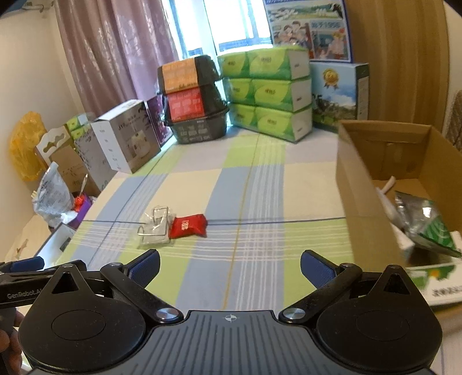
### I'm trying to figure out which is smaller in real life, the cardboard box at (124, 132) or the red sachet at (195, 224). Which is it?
the red sachet

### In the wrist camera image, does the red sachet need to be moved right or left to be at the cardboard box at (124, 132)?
left

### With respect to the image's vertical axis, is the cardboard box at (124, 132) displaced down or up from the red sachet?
up

